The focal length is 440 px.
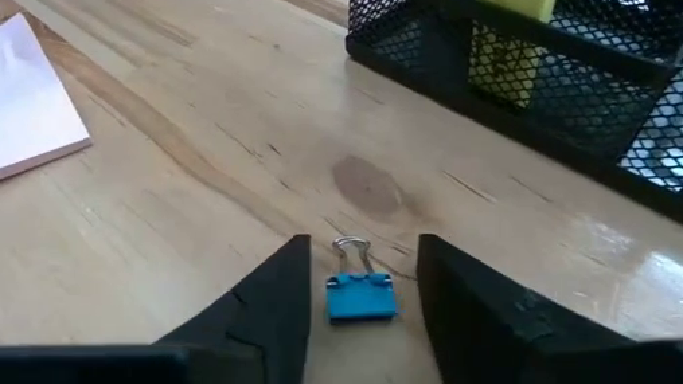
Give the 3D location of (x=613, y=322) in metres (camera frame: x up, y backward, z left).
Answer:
(-0.029, -0.098, -0.060)

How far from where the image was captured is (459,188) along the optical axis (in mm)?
121

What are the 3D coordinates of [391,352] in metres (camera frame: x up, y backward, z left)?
(-0.033, -0.092, -0.010)

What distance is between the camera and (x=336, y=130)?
0.14 meters

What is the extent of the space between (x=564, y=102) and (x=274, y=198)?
94 millimetres

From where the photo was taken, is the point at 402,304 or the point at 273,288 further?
the point at 402,304

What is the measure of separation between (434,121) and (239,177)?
6.4 centimetres

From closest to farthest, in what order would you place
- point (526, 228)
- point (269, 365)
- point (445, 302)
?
point (269, 365) → point (445, 302) → point (526, 228)

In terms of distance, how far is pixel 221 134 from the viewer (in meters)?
0.13

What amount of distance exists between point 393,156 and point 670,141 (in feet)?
0.28

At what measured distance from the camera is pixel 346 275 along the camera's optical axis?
0.10 metres

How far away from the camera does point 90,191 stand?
116 millimetres

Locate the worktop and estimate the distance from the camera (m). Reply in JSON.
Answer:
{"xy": [199, 151], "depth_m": 0.127}

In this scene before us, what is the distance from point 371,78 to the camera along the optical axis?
0.502 feet

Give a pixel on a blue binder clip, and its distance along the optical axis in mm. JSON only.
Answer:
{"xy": [359, 296], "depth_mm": 98}

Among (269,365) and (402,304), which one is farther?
(402,304)

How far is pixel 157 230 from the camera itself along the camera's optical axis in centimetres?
10.9

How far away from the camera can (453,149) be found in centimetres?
13.1

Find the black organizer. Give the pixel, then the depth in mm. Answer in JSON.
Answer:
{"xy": [535, 58], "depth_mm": 127}

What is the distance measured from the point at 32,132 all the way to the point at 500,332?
0.14m
